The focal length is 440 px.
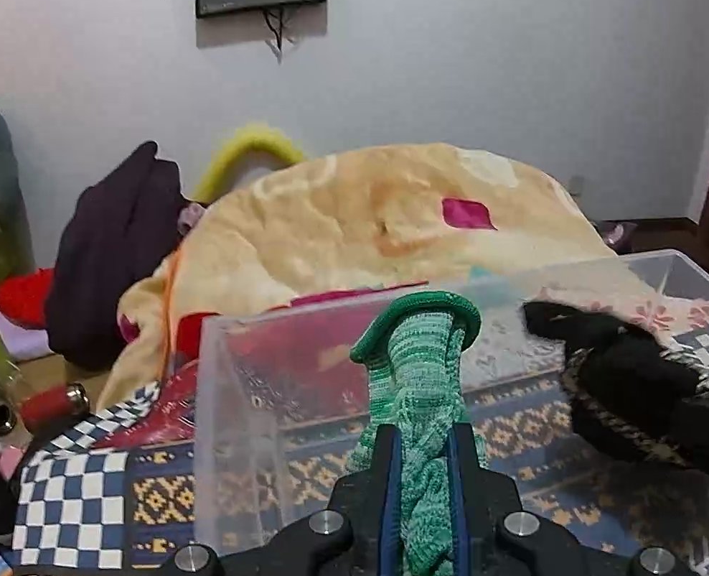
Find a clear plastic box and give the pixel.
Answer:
(242, 408)

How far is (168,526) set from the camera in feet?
0.584

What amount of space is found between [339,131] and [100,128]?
2.739ft

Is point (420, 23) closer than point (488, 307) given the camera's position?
No

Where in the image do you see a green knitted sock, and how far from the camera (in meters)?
[423,408], 0.119 meters

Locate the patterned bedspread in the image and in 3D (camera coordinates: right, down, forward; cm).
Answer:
(92, 501), at (-14.7, 10.7, 18.6)

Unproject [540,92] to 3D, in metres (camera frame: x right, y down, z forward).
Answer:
(0.671, -0.763, 1.452)

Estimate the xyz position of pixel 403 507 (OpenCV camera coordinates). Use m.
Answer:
(0.010, 0.052, 0.095)

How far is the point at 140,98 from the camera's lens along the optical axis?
1.234 m

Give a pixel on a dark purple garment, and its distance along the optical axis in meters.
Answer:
[121, 251], 0.654 meters

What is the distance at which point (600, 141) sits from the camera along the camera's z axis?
1598 millimetres

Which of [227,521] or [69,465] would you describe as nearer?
[227,521]

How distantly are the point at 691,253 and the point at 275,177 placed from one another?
2.055m

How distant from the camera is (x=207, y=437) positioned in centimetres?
13.0

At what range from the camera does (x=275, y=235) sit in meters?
0.679

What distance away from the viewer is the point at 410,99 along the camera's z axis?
1415 millimetres

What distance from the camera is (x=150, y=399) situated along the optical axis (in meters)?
0.355

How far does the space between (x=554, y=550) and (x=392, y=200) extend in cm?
66.7

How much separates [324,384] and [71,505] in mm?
163

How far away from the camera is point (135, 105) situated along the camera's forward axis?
124.1 centimetres

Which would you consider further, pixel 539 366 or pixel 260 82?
pixel 260 82
